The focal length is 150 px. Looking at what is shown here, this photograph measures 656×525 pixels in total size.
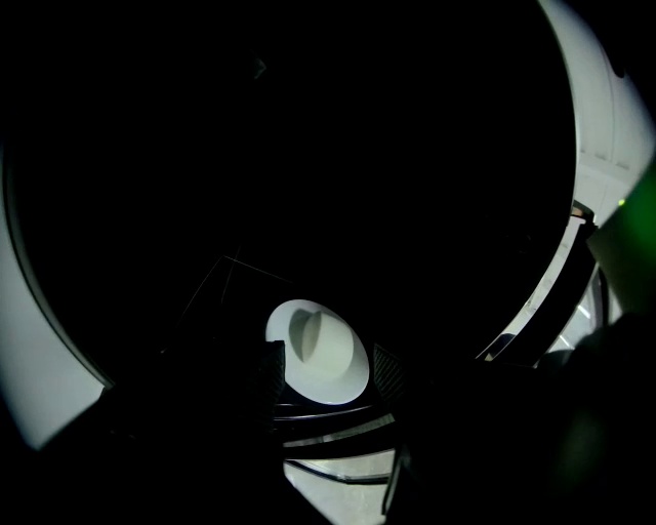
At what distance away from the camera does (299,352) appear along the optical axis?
16.1 cm

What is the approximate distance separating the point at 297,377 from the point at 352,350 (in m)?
0.074

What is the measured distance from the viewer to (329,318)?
189mm

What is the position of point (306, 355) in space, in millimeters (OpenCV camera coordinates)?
(-25, 101, 156)

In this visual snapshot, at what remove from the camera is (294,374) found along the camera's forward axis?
0.139 metres

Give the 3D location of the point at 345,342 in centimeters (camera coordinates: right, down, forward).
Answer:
(2.0, 9.8, 17.8)

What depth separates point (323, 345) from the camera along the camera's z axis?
16.2 centimetres

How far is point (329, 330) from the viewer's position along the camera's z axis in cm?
17.6

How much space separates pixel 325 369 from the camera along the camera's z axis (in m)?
0.156

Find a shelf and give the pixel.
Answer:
(330, 418)

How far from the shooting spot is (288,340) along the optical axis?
0.166 metres

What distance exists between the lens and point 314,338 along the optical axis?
0.164 metres
